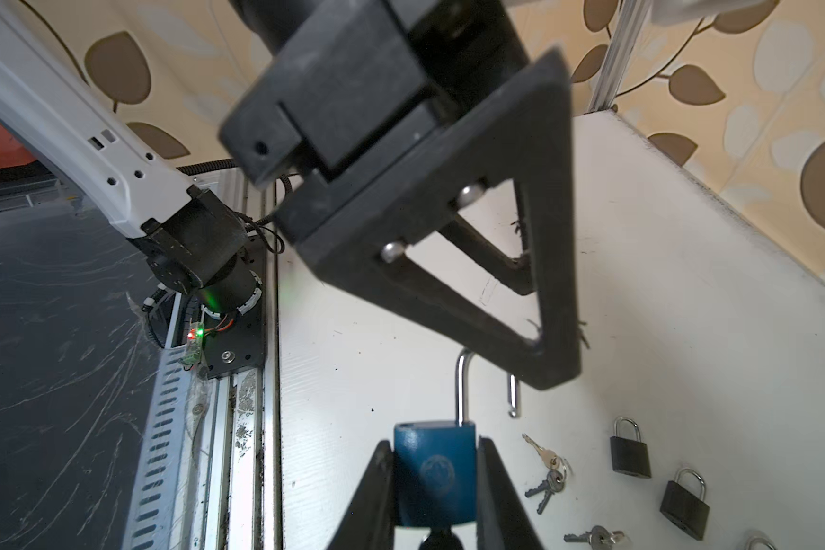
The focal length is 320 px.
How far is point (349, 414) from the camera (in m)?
0.341
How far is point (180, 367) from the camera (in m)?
0.367
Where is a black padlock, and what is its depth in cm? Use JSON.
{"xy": [628, 450], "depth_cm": 31.0}
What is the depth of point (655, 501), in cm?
29.4
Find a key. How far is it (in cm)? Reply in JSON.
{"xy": [549, 458], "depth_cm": 31.4}
